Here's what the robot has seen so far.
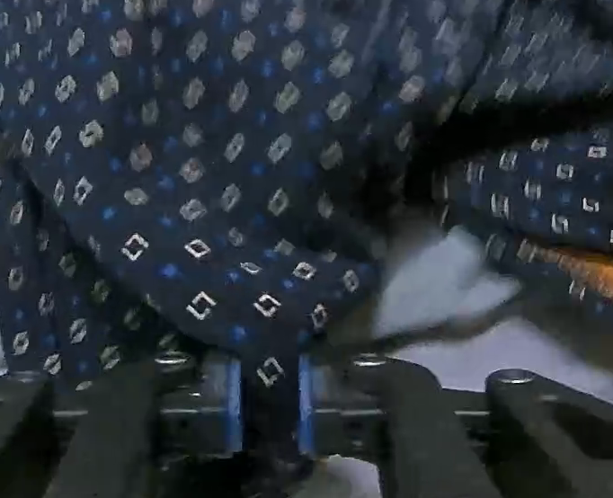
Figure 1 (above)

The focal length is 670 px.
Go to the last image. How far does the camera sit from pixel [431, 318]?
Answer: 19.7 cm
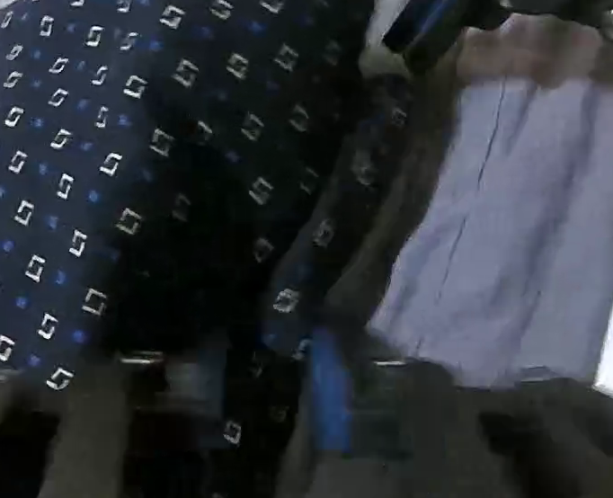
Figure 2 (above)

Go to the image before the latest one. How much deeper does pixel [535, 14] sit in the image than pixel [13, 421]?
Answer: 16.1 cm
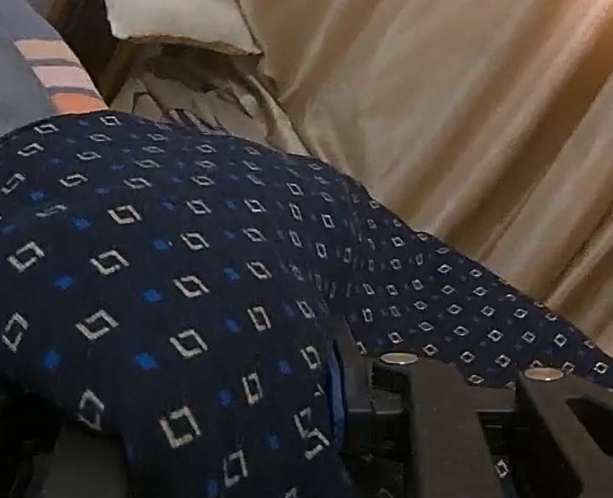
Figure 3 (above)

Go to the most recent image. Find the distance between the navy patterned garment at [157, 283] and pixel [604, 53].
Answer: 101.0 cm
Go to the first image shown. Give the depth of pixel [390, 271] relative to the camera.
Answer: 19.9 cm
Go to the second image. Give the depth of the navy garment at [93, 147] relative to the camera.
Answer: 13.9 cm
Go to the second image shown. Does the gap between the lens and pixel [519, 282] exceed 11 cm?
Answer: yes
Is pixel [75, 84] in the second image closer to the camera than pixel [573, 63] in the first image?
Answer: yes
